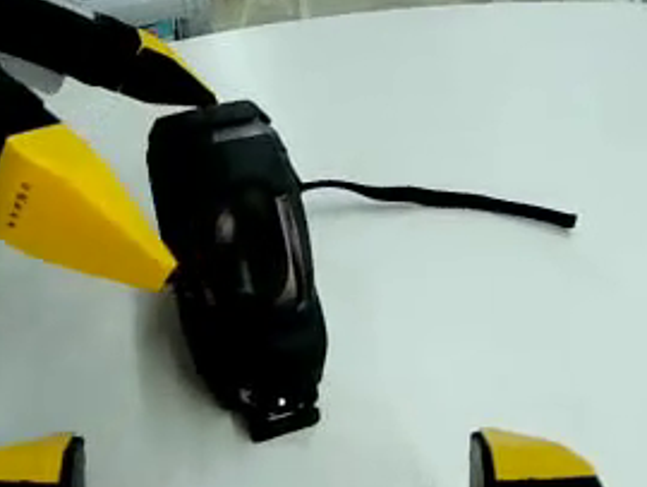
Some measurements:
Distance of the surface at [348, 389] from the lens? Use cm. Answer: 17.7 centimeters.
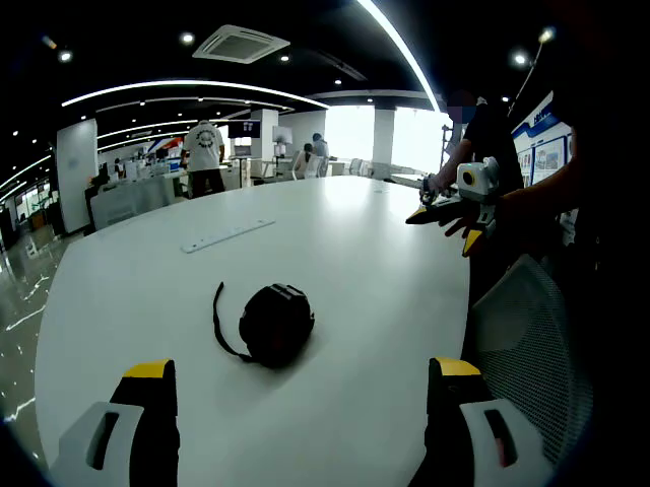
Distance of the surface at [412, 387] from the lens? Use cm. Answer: 20.4 centimeters.
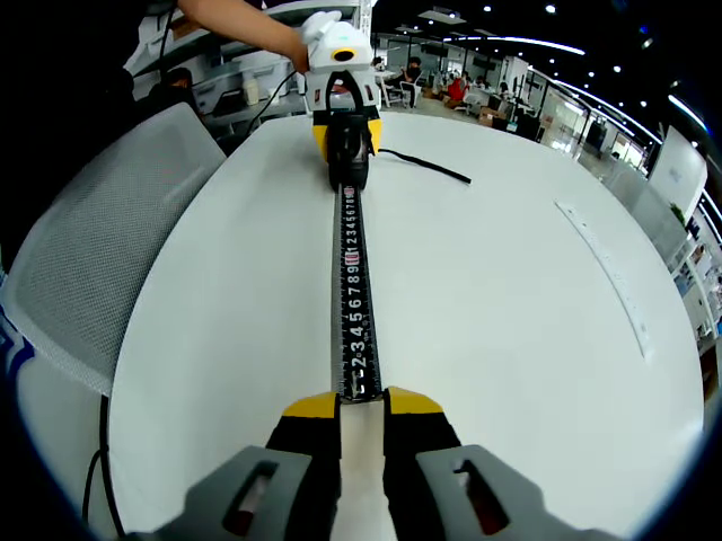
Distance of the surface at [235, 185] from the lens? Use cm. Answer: 28.0 centimeters.
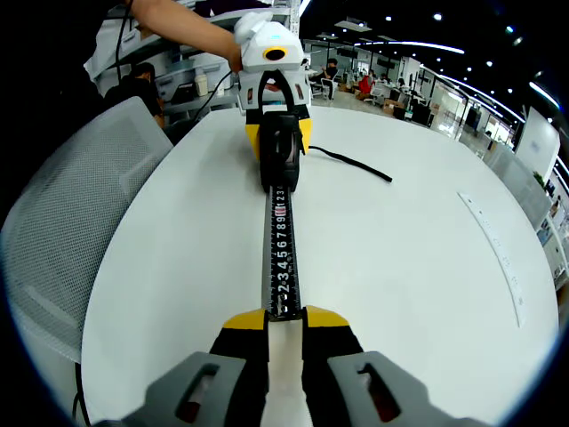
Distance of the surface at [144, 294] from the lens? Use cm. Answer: 13.0 centimeters.
